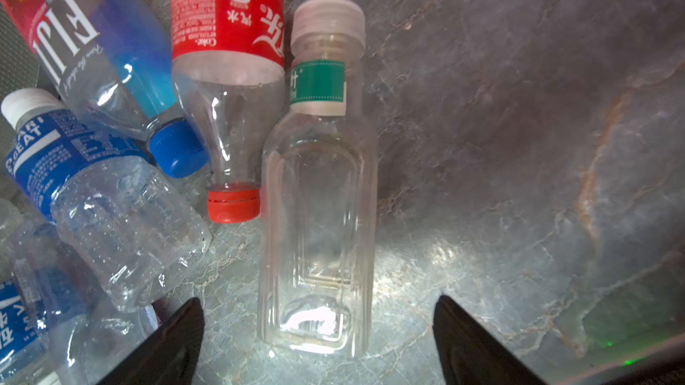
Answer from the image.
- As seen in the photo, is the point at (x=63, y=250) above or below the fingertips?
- Above.
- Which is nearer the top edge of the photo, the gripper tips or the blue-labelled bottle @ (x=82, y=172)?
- The blue-labelled bottle @ (x=82, y=172).
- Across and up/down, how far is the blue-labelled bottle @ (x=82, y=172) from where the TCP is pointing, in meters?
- Left 0.138 metres, up 0.018 metres.
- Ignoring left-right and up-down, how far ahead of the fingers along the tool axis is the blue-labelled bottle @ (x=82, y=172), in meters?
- 0.069 metres.
